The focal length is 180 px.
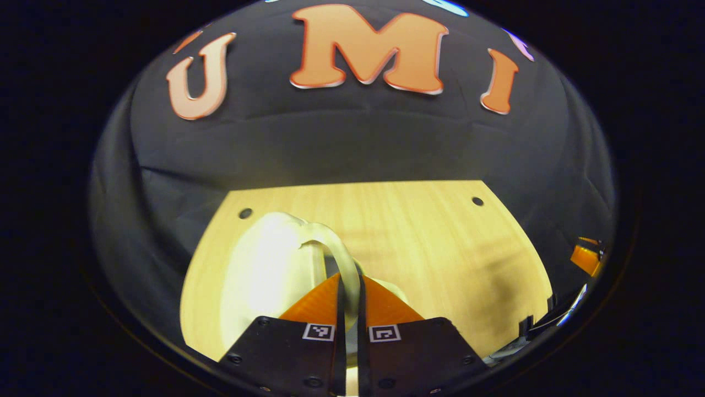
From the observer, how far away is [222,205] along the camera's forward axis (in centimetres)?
59.9

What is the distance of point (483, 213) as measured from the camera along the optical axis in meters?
0.544

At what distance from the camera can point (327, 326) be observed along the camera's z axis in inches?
2.62

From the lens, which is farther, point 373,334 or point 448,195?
point 448,195

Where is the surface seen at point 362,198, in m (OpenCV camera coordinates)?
(0.040, -0.016, 0.629)

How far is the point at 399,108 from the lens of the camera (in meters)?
0.411

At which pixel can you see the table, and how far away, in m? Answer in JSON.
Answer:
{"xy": [429, 242], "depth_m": 0.466}

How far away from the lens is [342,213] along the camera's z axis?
572 mm

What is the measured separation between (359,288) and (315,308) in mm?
43

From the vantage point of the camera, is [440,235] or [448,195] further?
[448,195]

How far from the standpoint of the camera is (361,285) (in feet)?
0.405

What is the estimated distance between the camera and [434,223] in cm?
52.4

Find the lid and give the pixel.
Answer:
(264, 270)

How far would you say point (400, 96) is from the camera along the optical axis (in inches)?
14.79

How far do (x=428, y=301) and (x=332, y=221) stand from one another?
0.383 meters

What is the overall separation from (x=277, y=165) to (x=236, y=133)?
19.3 cm

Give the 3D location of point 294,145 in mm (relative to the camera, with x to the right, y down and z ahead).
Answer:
(-174, -194, 491)

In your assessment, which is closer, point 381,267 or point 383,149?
point 381,267

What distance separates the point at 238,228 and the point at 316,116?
0.479 metres
